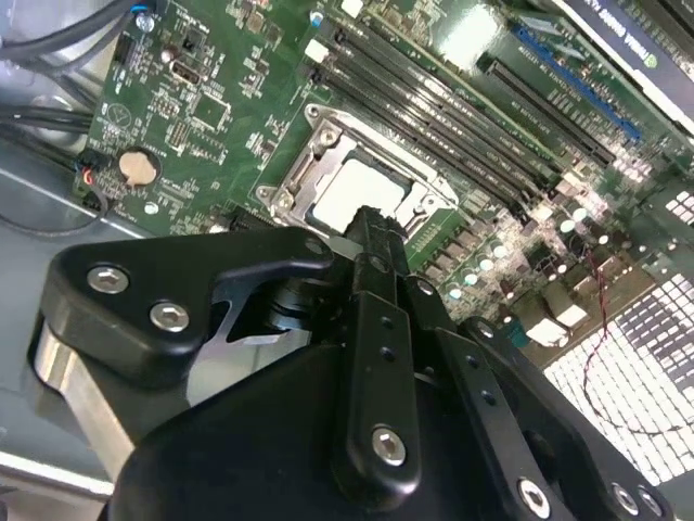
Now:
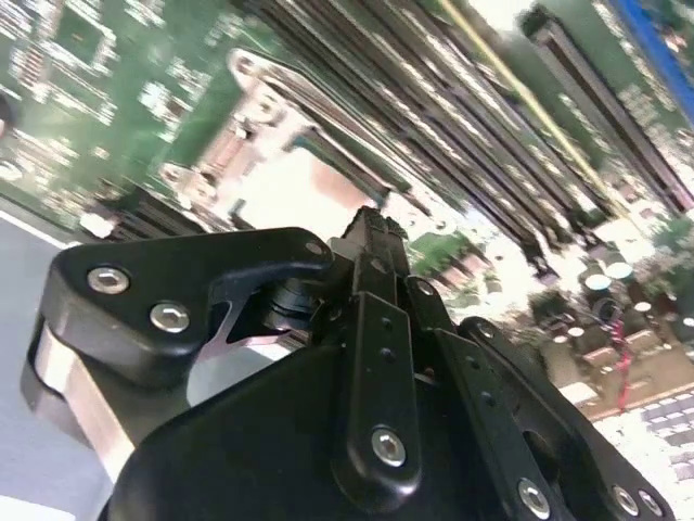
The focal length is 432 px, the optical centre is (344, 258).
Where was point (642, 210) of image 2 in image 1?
[582, 168]
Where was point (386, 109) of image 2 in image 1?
[403, 127]
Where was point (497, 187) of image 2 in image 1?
[483, 168]
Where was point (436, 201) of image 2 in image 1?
[445, 184]
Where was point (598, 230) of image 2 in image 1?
[557, 187]
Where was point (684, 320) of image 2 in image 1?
[639, 248]
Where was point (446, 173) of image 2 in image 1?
[448, 163]
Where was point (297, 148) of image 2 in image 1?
[349, 160]
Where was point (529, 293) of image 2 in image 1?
[522, 247]
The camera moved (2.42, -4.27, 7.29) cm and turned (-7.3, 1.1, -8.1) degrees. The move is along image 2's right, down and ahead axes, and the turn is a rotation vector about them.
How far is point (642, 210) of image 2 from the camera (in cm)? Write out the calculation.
Same point in image 1: (582, 168)
Lens distortion: small
Corrected for the turn = (582, 168) rotated by (7.3, -1.1, 8.1) degrees = (593, 145)
Shift in y = 145 − 210 = -65 px
Pixels from centre = 145 − 258 = -113 px
Depth = (focal length × move down − pixels from centre × move ahead) ÷ shift = (432 × (-4.27) − (-113) × 7.29) ÷ (-65) = (-1844.64 − (-823.77)) ÷ (-65) = -1020.87 ÷ (-65) = 15.7 cm
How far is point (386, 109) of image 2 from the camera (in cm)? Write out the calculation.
Same point in image 1: (403, 127)
Lens distortion: small
Corrected for the turn = (403, 127) rotated by (7.3, -1.1, 8.1) degrees = (420, 75)
Shift in x = 420 − 386 = 34 px
Pixels from centre = 420 − 344 = 76 px
Depth = (focal length × move right − pixels from centre × move ahead) ÷ shift = (432 × 2.42 − 76 × 7.29) ÷ 34 = (1045.44 − 554.04) ÷ 34 = 491.4 ÷ 34 = 14.5 cm
